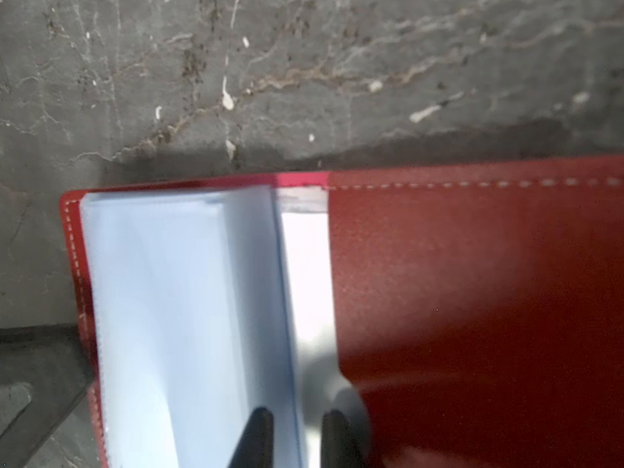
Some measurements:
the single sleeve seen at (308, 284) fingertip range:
3 centimetres
